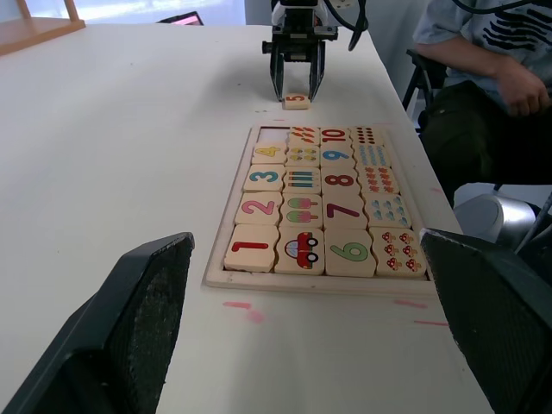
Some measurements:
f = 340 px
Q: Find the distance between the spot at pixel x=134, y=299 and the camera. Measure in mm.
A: 63 millimeters
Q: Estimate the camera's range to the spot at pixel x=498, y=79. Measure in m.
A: 0.812 meters
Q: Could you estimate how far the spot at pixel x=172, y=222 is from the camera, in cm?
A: 22.7 centimeters
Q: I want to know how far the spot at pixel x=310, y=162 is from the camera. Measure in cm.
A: 27.8 centimeters
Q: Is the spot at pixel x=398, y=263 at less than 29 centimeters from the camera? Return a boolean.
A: True
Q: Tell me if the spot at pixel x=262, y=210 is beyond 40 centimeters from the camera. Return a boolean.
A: False
